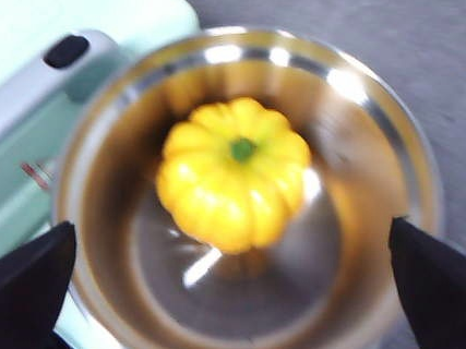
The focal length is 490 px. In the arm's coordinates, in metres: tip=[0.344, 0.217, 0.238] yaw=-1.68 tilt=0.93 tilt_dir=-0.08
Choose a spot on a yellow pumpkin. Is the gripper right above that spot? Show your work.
Yellow pumpkin: pixel (236, 160)
Spot straight below the gripper: (238, 325)
Error right in the image ≈ -0.001 m
Error up in the image ≈ 0.069 m
Image right, in the arm's axes = (cos(yaw), sin(yaw)) = (cos(-1.68), sin(-1.68)) = (-0.109, -0.994)
Image up, in the arm's axes = (-sin(yaw), cos(yaw)) = (0.994, -0.109)
Move = error right × image right + error up × image up = -0.001 × (-0.109, -0.994) + 0.069 × (0.994, -0.109) = (0.069, -0.007) m
Goal = tip + move = (0.344, 0.217) + (0.069, -0.007) = (0.413, 0.210) m
Length of the move = √(0.069² + (-0.007)²) = 0.069 m
Lined up (within 0.02 m)? 0.069 ≥ 0.02, so no
